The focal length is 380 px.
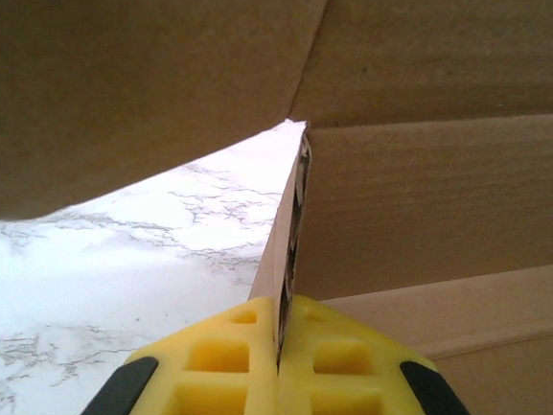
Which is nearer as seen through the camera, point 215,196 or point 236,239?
point 236,239

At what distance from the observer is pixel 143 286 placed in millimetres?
267

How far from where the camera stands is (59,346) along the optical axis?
0.746 ft

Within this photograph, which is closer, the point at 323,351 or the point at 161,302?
the point at 323,351

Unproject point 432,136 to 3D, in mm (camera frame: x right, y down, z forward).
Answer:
(32, -14, 75)

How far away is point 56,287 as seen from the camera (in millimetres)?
262

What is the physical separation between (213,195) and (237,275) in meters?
0.104

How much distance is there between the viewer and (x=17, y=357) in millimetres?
220

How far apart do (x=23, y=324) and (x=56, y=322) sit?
0.020 metres

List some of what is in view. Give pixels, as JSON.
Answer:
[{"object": "cardboard wall", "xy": [291, 223]}, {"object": "brown panel", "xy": [430, 195]}]

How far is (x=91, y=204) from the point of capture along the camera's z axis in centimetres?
33.7

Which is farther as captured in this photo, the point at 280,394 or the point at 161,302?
the point at 161,302

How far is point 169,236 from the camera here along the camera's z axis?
0.309 meters

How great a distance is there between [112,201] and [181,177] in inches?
2.76

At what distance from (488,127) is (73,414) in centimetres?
23.1

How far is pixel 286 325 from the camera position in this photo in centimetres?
7.4

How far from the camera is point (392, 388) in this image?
0.056 metres

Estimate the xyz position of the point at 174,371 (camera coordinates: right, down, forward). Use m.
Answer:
(-0.016, 0.026, 0.060)
